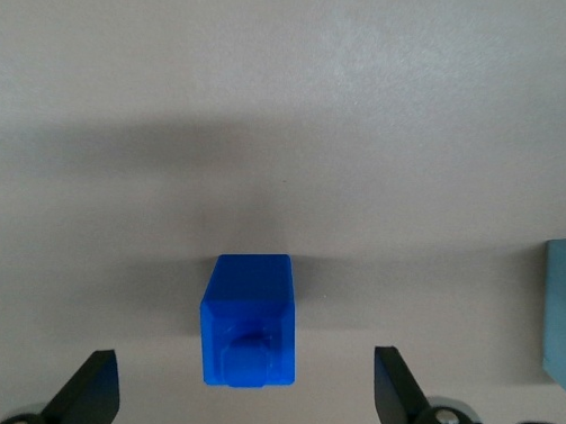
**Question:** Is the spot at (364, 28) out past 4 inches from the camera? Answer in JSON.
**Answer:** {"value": true}

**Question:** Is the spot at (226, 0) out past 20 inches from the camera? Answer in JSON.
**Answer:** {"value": false}

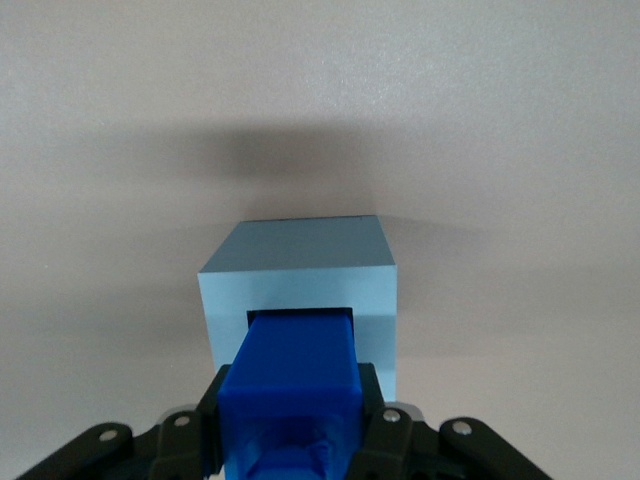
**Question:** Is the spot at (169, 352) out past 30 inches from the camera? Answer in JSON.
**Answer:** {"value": false}

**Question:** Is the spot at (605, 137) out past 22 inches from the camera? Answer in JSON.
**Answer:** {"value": false}

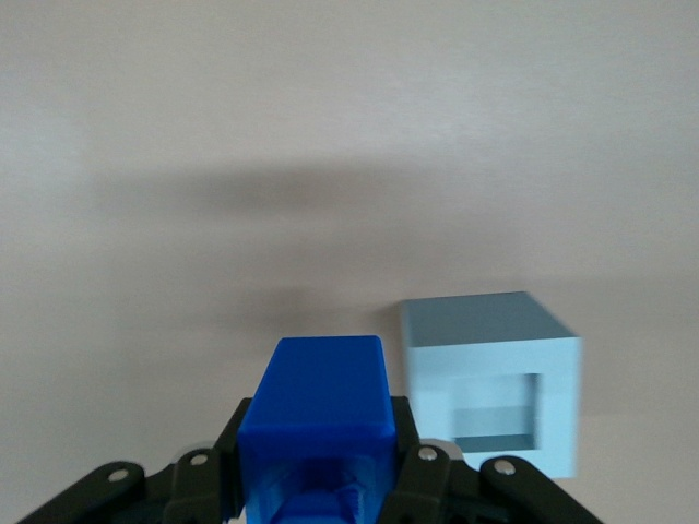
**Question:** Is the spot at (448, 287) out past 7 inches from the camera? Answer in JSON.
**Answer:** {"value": true}

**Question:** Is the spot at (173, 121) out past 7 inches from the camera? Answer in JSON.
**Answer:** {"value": true}

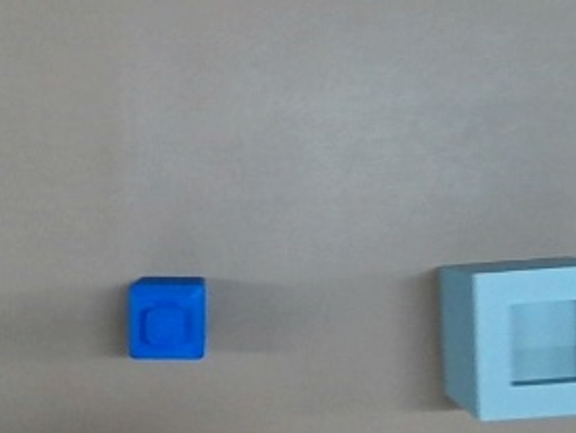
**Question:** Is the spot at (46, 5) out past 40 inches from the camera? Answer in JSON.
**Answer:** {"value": false}

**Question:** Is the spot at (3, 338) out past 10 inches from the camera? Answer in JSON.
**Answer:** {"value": true}

